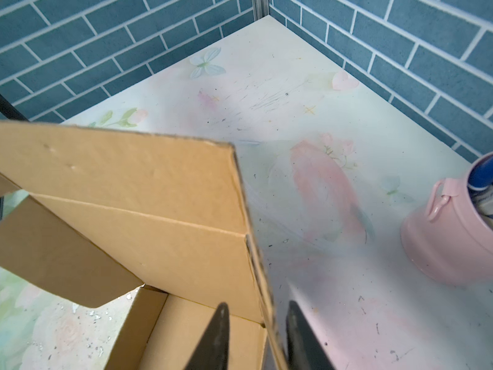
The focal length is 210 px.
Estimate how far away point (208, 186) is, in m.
0.077
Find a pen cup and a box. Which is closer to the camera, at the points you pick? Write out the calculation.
Pen cup: pixel (453, 247), depth ~ 19.6 cm
Box: pixel (130, 215), depth ~ 11.5 cm
Depths: 11.5 < 19.6
Closer: box
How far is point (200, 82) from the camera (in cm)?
48.5
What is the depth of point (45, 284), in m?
0.163
